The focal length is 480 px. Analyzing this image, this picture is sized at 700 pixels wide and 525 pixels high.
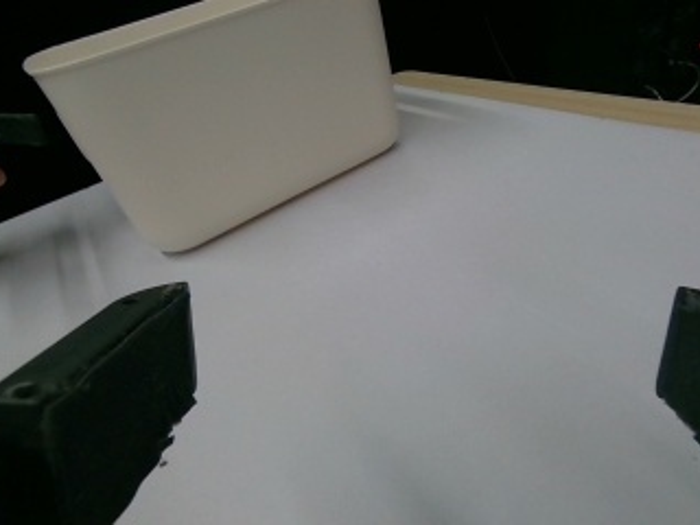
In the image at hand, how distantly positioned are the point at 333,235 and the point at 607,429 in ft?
0.730

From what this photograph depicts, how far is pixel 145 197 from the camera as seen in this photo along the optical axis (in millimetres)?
345

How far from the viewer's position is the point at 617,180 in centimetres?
31.0

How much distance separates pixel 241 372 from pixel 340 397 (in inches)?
2.45

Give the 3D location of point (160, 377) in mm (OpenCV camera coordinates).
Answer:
(-30, 18, 78)

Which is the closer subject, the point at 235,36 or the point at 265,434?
the point at 265,434

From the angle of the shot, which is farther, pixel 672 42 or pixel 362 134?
pixel 672 42

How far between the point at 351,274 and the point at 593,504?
0.185m

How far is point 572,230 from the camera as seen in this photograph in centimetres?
27.9

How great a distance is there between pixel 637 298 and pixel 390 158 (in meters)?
0.258

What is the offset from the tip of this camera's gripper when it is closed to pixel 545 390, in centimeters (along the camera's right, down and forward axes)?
(6.7, 4.8, 8.4)

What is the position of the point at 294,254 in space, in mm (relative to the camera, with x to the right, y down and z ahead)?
(-39, -5, 341)

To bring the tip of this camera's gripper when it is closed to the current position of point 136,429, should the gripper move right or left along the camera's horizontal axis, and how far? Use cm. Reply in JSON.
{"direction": "left", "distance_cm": 4.7}

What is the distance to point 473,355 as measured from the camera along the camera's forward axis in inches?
8.75

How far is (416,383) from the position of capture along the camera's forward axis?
21.8 cm

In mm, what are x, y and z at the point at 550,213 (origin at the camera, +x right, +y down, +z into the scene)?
(129, -32, 300)

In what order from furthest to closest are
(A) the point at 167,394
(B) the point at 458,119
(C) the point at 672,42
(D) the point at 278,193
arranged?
(C) the point at 672,42 → (B) the point at 458,119 → (D) the point at 278,193 → (A) the point at 167,394

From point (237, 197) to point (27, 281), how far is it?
204 mm

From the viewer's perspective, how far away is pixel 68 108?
30.5 cm

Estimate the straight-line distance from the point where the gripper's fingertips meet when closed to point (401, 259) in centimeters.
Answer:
19.1

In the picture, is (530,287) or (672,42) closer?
(530,287)

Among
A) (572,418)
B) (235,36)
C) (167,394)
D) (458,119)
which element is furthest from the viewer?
(458,119)

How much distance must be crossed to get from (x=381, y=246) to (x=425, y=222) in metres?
0.037

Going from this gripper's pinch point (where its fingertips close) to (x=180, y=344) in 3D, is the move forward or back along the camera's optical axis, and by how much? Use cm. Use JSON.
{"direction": "back", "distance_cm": 2.8}

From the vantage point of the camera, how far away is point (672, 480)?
0.153 meters

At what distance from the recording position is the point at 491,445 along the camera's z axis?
0.599 ft

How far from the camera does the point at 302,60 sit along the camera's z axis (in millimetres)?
354
